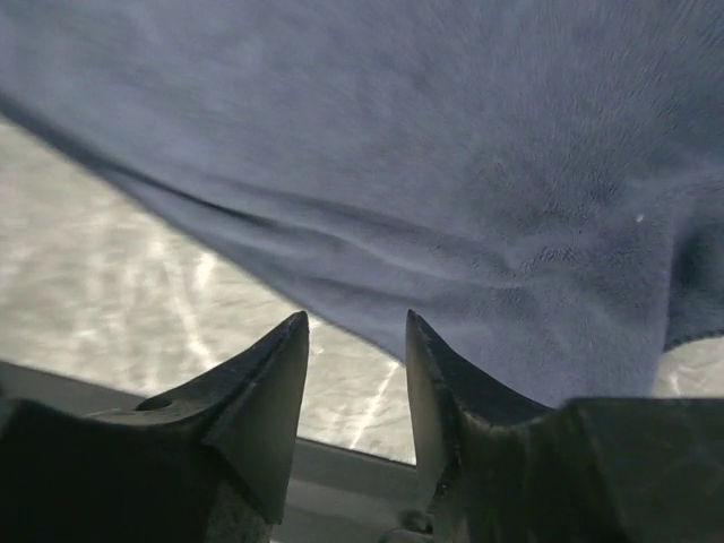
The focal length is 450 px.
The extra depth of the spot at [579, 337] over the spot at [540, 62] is 3.8 centimeters.
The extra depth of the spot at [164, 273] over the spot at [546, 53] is 11.4 centimeters.
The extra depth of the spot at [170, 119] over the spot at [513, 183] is 4.3 centimeters.
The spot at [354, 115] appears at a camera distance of 19.9 centimeters.
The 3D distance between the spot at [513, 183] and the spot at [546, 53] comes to 5.1 centimeters.
